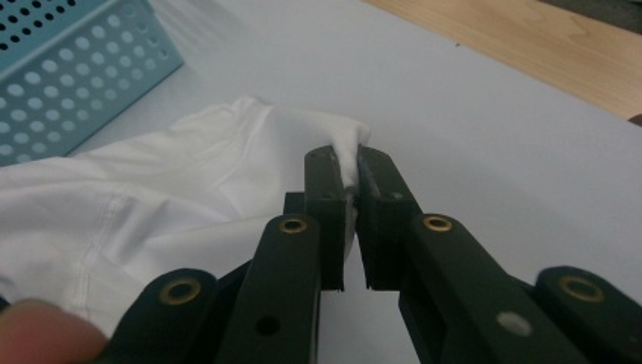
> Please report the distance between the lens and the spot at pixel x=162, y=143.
~0.282m
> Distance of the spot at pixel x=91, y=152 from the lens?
~0.265m
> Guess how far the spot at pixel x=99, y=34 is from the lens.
~0.264m
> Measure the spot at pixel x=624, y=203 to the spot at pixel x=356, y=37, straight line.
~0.234m
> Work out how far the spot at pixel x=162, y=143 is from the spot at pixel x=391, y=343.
~0.236m
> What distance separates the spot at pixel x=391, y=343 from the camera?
~0.183m
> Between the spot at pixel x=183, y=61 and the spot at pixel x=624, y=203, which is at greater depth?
The spot at pixel x=183, y=61
